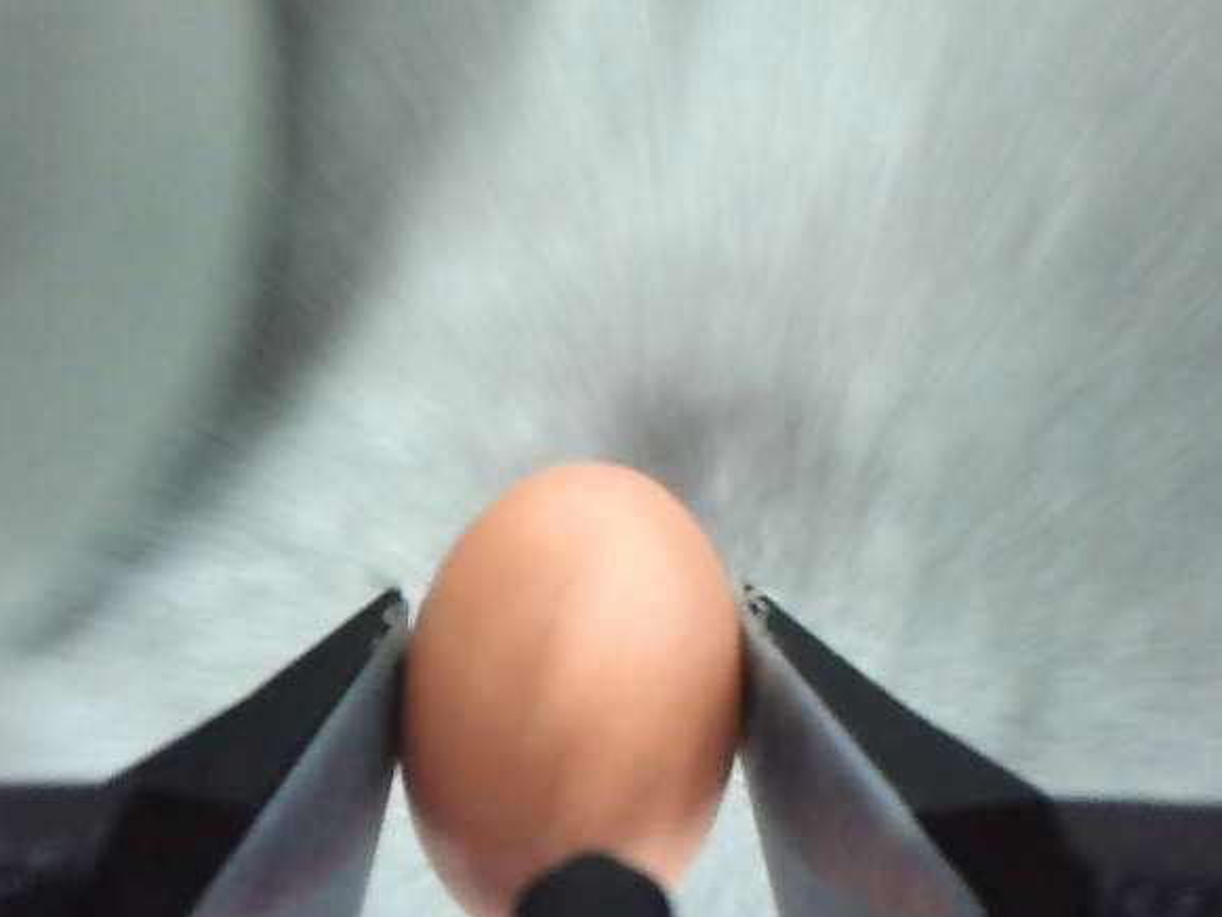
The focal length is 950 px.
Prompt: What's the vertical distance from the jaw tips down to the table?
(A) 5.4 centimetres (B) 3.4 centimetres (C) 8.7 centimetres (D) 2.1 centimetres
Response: (A)

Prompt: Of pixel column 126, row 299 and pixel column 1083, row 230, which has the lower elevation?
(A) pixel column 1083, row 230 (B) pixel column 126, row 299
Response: (A)

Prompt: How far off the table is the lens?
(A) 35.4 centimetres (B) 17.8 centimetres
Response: (B)

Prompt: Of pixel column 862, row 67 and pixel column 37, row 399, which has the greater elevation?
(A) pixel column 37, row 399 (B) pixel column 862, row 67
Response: (A)

